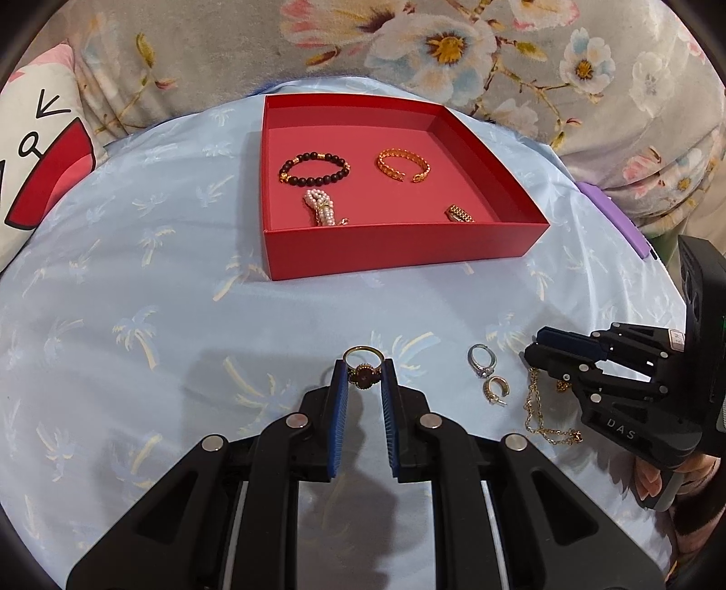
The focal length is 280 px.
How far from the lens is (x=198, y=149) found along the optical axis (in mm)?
272

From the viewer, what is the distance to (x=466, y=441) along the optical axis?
67 mm

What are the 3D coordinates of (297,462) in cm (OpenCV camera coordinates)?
(-1.8, 4.7, 6.6)

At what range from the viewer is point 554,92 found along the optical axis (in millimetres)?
345

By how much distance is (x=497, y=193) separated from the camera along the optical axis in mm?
268

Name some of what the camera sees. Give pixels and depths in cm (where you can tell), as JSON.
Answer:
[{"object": "chain", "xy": [539, 417]}, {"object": "dark bead bracelet", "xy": [315, 169]}, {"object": "pale blue cloth", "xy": [135, 317], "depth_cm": 14.3}, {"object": "gold cuff bracelet", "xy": [403, 165]}, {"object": "red box", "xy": [399, 250], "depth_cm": 18.9}, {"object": "gold ring", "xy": [361, 369]}]

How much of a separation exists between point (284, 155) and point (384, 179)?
0.361 feet

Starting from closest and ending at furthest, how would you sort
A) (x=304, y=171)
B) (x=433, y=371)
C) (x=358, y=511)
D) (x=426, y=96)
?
(x=358, y=511) → (x=433, y=371) → (x=304, y=171) → (x=426, y=96)

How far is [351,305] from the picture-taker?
181 mm

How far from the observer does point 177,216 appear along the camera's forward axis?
209mm

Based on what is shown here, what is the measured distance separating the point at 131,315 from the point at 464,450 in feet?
0.672

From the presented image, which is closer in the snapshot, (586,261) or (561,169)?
(586,261)

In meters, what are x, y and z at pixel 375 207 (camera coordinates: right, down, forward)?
(0.011, -0.078, 0.242)

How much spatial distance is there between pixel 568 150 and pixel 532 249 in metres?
0.425

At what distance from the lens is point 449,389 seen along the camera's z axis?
154mm

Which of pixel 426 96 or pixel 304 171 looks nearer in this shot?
pixel 304 171

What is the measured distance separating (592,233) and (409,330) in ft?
1.361

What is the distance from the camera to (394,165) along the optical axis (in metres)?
0.285
